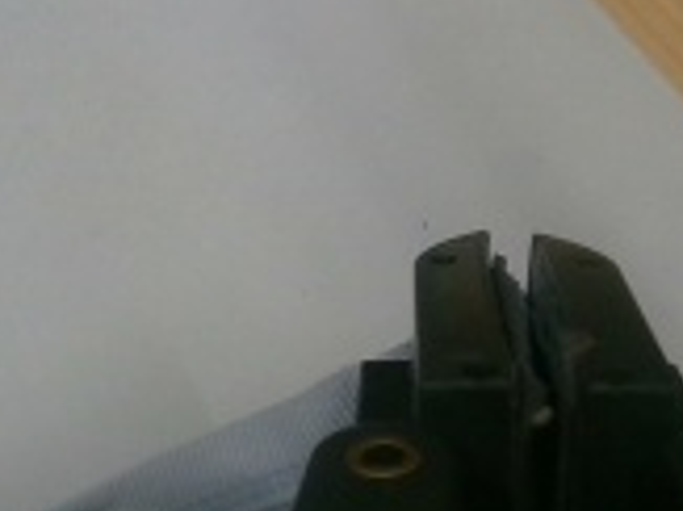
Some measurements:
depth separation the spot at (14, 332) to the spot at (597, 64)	3.7 centimeters
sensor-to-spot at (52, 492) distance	19.3 centimeters
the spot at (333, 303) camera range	21.4 centimeters
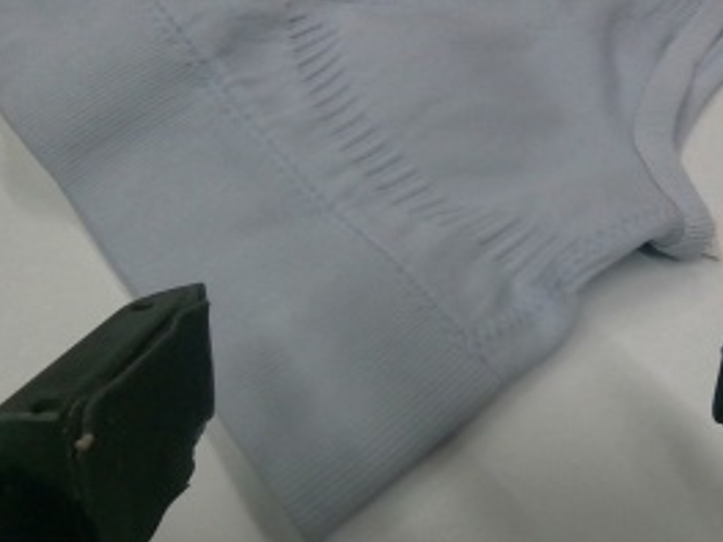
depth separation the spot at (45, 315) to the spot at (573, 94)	4.3 centimeters
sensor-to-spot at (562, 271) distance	15.5 centimeters
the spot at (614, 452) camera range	13.6 centimeters
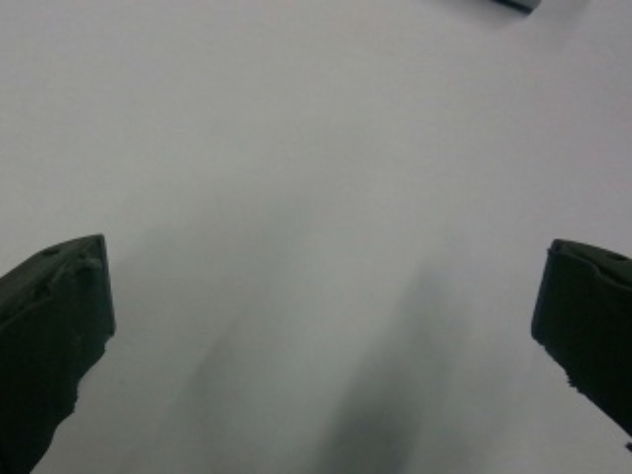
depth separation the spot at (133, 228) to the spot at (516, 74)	5.7 centimeters
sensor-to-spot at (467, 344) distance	13.8 centimeters
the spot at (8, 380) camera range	5.8 centimeters
